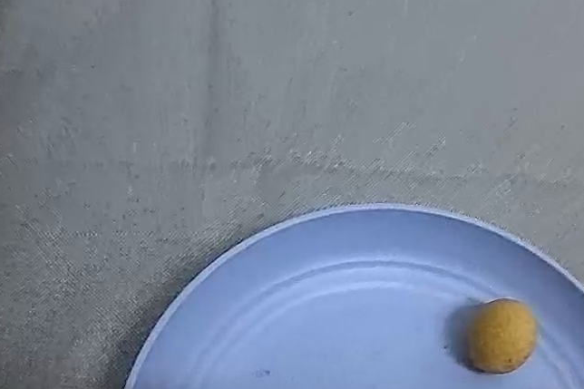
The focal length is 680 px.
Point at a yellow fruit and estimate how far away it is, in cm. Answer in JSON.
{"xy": [505, 328], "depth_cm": 23.4}
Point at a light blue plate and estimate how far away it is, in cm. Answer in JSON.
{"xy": [344, 311], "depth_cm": 24.6}
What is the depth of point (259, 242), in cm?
23.5
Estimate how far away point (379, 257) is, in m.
0.25
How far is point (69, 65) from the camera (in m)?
0.30
